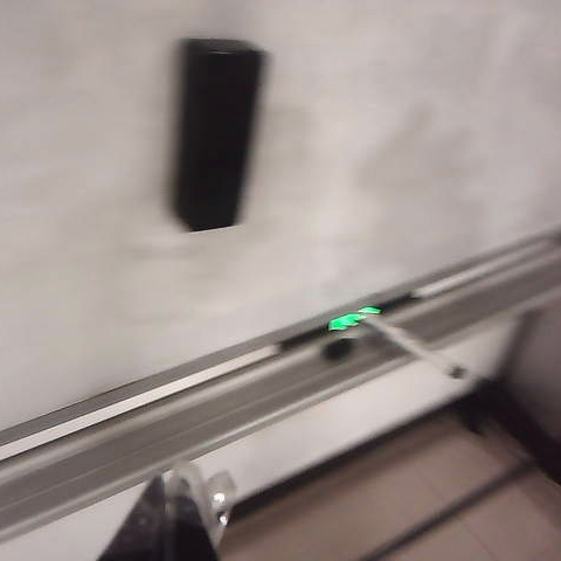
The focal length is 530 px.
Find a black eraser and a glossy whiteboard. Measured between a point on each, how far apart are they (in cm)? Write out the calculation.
Black eraser: pixel (219, 133), depth ≈ 33.9 cm
Glossy whiteboard: pixel (11, 175), depth ≈ 33.0 cm
Offset in the image plane ≈ 13.2 cm
Depth offset = 33.9 - 33.0 = 0.9 cm
Total distance = √(offset in the image plane² + depth offset²) = √(13.2² + 0.9²) = 13.2 cm
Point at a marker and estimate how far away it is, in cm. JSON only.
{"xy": [407, 346], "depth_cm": 56.3}
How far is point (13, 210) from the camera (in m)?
0.345
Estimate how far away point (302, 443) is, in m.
1.371
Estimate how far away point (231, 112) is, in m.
0.333
